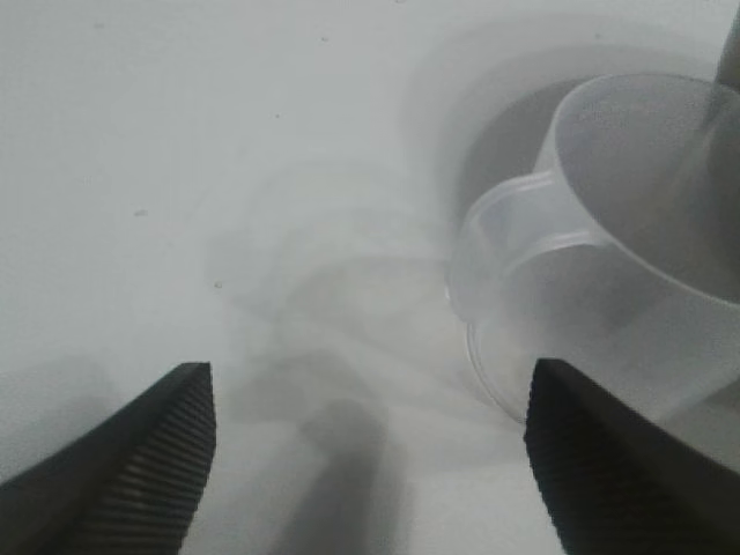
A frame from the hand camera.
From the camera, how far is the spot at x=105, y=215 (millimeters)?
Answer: 207 mm
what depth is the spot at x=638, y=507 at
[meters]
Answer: 0.08 m
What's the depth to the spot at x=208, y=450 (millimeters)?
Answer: 119 mm
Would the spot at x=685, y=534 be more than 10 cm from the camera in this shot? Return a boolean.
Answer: false
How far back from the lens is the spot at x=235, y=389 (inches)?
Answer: 7 in
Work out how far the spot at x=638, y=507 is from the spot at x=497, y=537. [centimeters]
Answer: 9 cm
